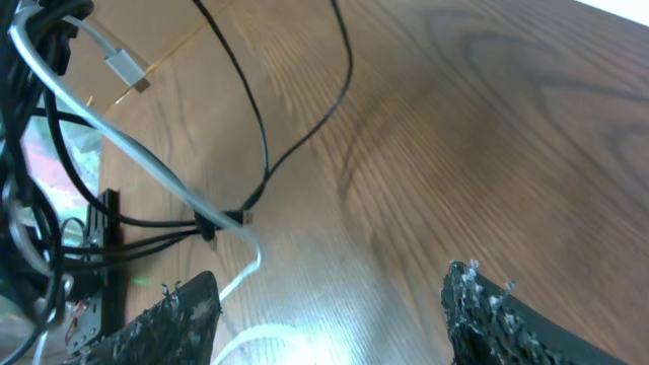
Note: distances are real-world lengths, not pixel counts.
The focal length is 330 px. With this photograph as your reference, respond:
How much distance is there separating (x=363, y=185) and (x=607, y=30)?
0.300m

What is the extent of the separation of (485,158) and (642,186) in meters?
0.121

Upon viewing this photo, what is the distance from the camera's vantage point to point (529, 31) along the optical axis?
0.383 m

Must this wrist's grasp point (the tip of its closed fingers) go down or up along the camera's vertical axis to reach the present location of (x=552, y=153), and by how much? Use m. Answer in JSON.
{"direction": "up", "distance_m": 0.061}

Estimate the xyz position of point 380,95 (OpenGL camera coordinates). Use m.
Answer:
(0.081, 0.116, -0.447)

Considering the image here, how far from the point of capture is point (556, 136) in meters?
0.316

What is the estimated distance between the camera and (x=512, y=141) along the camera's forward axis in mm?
334

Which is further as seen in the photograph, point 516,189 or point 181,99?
point 181,99

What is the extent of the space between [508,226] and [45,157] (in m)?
1.159

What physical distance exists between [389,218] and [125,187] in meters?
0.562

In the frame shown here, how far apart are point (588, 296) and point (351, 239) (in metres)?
0.211

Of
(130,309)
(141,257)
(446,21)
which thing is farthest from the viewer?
(141,257)

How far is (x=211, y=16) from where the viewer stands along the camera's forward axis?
84.6cm

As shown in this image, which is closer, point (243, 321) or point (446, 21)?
point (243, 321)

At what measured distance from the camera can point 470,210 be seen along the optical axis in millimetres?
323

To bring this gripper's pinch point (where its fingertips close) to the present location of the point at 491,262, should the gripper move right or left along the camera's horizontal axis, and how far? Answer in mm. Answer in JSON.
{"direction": "right", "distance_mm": 152}

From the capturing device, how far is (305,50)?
581 millimetres

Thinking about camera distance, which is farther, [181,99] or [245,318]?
[181,99]

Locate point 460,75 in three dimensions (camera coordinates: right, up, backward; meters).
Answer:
(0.171, 0.129, -0.401)

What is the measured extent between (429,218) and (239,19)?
664 millimetres

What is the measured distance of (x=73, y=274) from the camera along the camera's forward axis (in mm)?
498

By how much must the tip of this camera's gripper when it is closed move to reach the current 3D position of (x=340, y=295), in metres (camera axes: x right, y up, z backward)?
(0.020, -0.086, -0.252)

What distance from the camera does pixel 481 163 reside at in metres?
0.339

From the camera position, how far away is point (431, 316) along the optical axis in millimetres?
297

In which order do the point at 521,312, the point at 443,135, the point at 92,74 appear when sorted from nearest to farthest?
the point at 521,312, the point at 443,135, the point at 92,74

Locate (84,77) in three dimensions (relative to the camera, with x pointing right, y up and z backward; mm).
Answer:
(-616, 269, -846)

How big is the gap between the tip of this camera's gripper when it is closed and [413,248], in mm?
258
